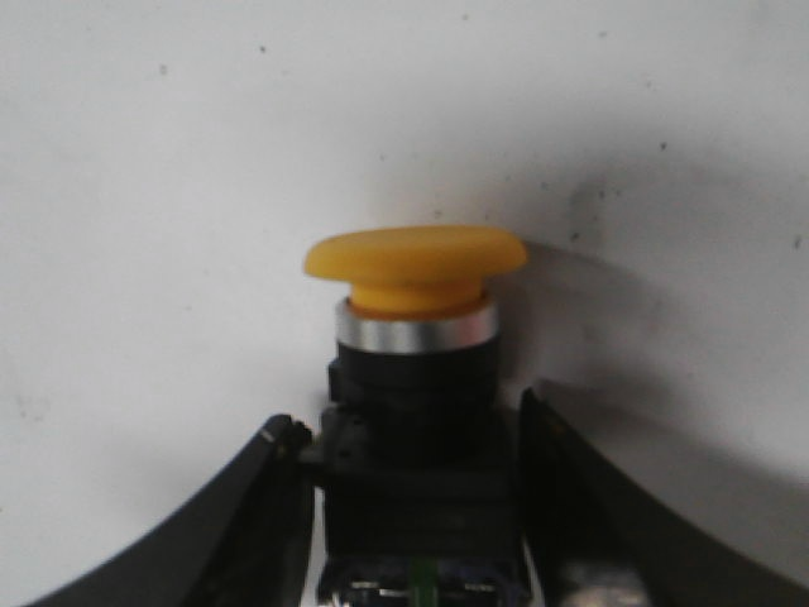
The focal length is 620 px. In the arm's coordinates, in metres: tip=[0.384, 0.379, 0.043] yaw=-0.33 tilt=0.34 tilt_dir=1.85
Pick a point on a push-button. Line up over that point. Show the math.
Push-button: pixel (415, 367)
Going straight down, the gripper lands at: (416, 459)
Gap right in the image ~ 0.002 m
Gap up in the image ~ 0.021 m
Image right, in the arm's axes = (cos(yaw), sin(yaw)) = (cos(-0.33), sin(-0.33)) = (0.946, -0.324)
Image up, in the arm's axes = (-sin(yaw), cos(yaw)) = (0.324, 0.946)
Move = gap right * image right + gap up * image up = 0.002 * (0.946, -0.324) + 0.021 * (0.324, 0.946) = (0.009, 0.019) m
Goal = tip + move = (0.384, 0.379) + (0.009, 0.019) = (0.393, 0.398) m
Distance to move = sqrt(0.009**2 + 0.019**2) = 0.021 m
Lined up to begin with (within 0.02 m)? 0.021 >= 0.02, so no
